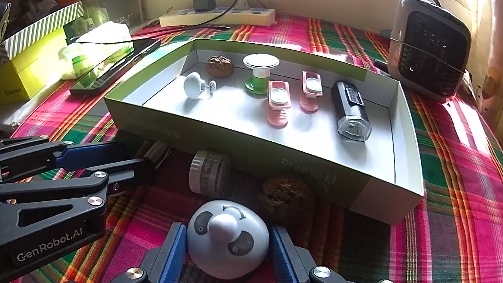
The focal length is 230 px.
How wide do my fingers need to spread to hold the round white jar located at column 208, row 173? Approx. 2.3 centimetres
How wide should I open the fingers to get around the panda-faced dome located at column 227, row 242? Approx. 4.1 centimetres
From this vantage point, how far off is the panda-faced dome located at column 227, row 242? Approx. 10.6 centimetres
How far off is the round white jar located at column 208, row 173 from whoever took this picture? Approx. 12.7 centimetres
